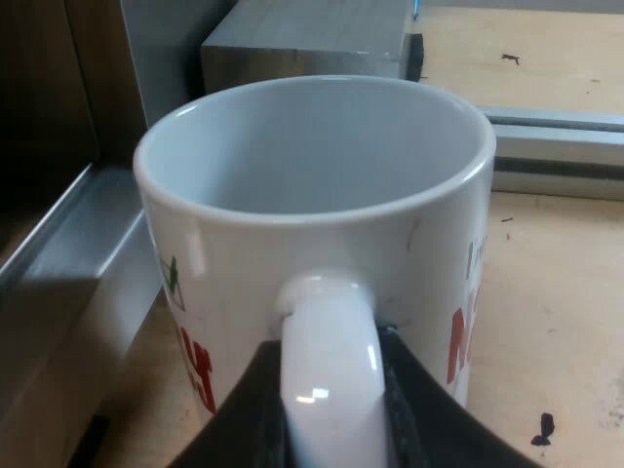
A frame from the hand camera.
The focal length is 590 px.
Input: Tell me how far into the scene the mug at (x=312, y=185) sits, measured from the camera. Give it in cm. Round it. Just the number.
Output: 18
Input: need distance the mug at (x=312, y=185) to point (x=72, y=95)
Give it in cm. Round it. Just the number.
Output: 9
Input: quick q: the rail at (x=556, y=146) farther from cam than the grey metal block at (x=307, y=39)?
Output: Yes.
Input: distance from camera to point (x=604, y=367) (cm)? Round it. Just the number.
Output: 21
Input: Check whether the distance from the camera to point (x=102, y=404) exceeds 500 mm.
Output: No.
